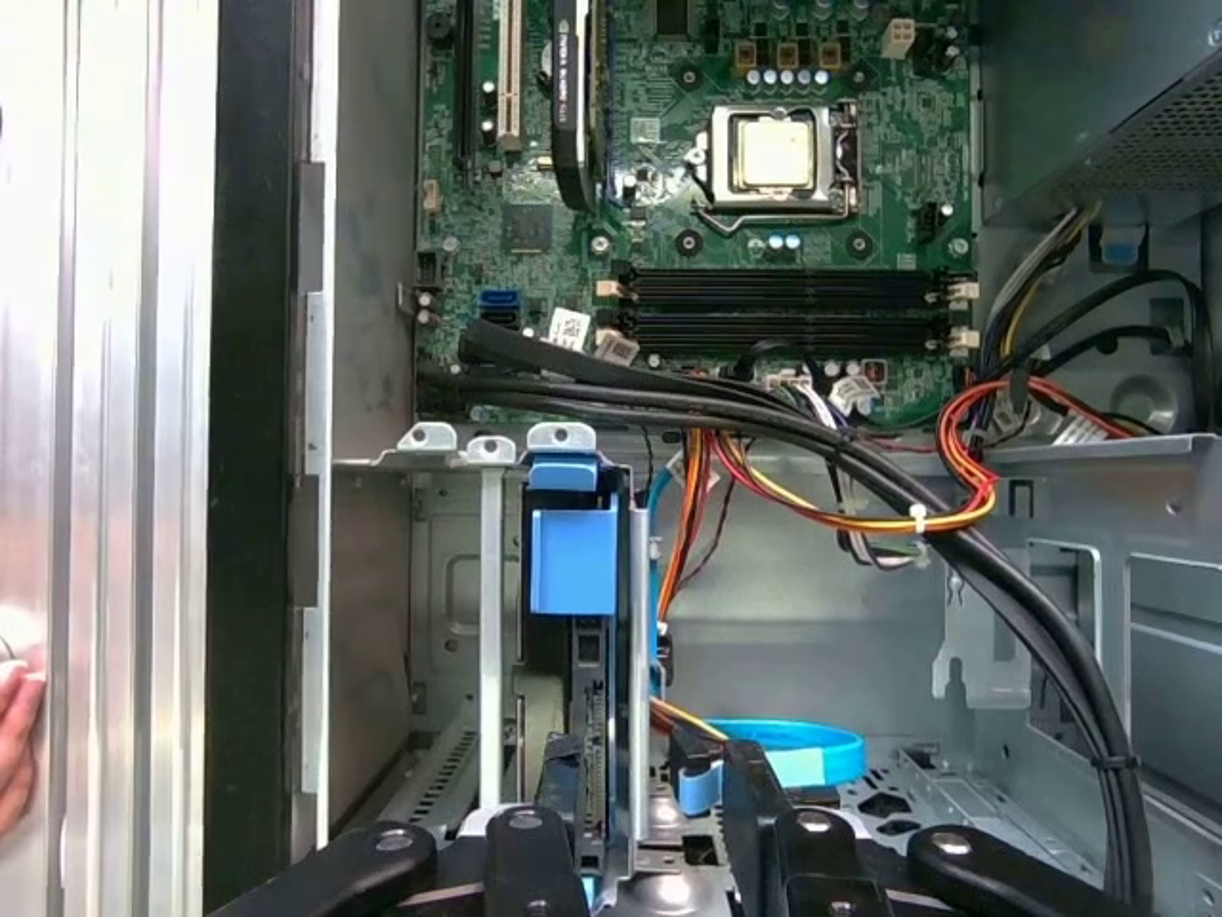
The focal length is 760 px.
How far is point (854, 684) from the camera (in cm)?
34.2
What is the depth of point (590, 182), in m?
0.298
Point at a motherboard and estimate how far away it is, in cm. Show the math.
Location: (684, 186)
Endpoints: (419, 213), (970, 213)
Size in the image = 970 − 419 = 551 px
Actual size ≈ 24.5 cm
Depth = focal length × actual size / size in the image = 760 × 24.5 / 551 = 33.8 cm
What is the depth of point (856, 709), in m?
0.342
